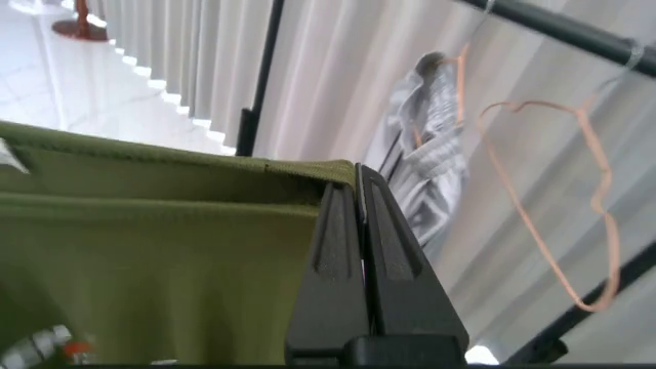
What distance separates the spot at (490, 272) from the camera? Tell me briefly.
It's about 1133 millimetres away.
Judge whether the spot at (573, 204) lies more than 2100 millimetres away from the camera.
no
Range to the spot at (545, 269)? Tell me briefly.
It's roughly 998 millimetres from the lens.
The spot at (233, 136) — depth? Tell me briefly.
The depth is 1830 millimetres.
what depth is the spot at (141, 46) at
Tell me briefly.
Maybe 2217 millimetres.
